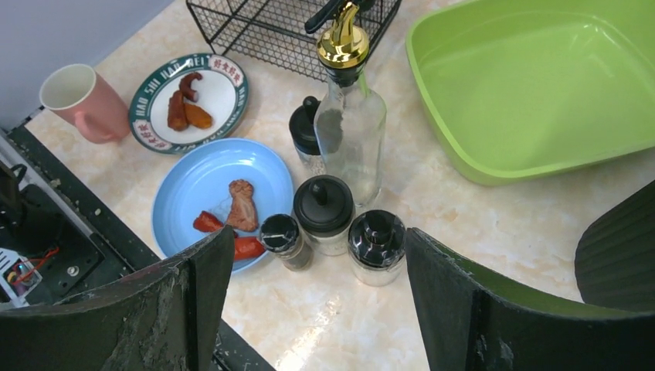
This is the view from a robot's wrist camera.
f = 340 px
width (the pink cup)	75 mm
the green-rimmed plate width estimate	199 mm
